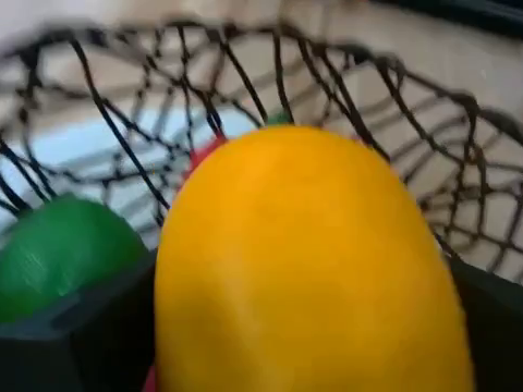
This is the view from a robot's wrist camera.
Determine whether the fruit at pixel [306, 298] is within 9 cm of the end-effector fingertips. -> Yes
